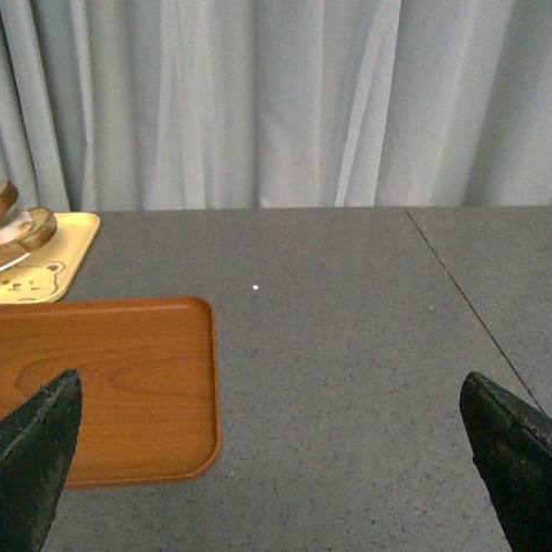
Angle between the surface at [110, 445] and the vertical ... 88°
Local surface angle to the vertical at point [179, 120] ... 7°
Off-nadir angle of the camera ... 57°
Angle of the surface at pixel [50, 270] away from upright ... 88°
